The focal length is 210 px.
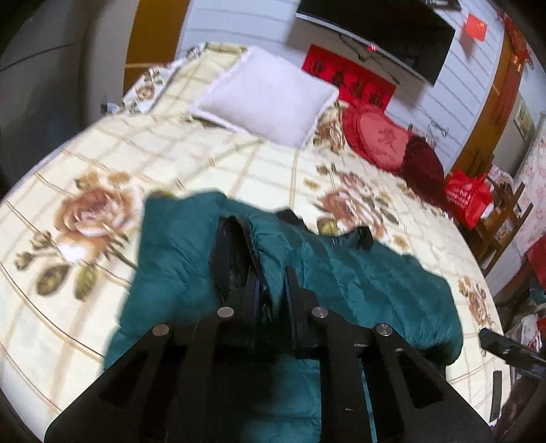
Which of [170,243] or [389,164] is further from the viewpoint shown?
[389,164]

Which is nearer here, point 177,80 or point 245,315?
point 245,315

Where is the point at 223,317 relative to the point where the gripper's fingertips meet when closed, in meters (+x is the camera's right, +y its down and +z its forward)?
(-0.018, 0.001, -0.057)

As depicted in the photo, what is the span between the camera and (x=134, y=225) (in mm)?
250

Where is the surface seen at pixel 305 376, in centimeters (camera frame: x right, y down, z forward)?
(3.5, 14.8, 16.3)

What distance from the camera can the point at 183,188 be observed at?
339mm

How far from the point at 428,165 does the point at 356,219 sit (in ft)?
3.104

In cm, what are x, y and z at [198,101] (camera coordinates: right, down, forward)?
(-23.0, -39.1, 56.3)

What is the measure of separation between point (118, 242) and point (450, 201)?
154.5 centimetres

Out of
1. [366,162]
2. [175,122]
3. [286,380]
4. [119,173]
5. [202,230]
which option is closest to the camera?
[286,380]

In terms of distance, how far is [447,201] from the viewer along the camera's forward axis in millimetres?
925

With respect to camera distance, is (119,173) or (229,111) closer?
(119,173)

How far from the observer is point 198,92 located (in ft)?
2.052

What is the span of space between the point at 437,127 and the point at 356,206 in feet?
3.376

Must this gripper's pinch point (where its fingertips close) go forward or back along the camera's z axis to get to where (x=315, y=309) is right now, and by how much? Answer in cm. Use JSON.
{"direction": "back", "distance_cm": 5.0}

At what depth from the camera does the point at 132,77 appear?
2.527 ft

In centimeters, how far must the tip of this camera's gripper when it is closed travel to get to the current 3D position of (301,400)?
13.2

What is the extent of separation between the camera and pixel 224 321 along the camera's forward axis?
72 millimetres

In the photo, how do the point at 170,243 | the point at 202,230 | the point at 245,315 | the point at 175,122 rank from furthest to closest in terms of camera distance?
1. the point at 175,122
2. the point at 202,230
3. the point at 170,243
4. the point at 245,315

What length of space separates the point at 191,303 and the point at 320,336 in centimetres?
13.8

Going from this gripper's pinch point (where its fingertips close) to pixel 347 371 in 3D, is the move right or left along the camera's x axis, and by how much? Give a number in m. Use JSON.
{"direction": "right", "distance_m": 0.023}

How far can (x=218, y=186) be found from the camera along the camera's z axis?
14.61 inches

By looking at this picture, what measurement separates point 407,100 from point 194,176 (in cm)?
114.0

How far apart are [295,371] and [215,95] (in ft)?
2.282

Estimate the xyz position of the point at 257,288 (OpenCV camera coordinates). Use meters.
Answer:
(-0.006, 0.031, 0.098)

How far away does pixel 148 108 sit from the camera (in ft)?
1.948

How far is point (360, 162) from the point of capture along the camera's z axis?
2.789 ft
